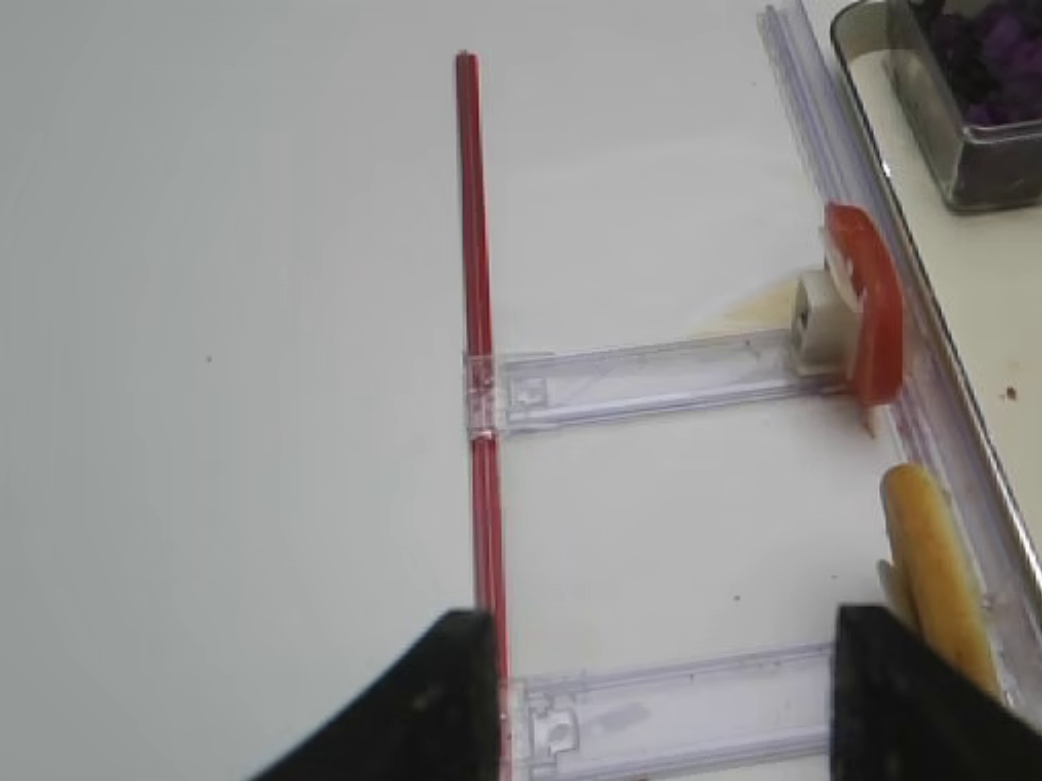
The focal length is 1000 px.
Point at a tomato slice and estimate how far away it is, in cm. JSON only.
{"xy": [878, 364], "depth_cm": 36.3}
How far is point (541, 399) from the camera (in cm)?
40.8
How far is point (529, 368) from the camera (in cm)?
41.8
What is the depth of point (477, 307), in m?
0.44
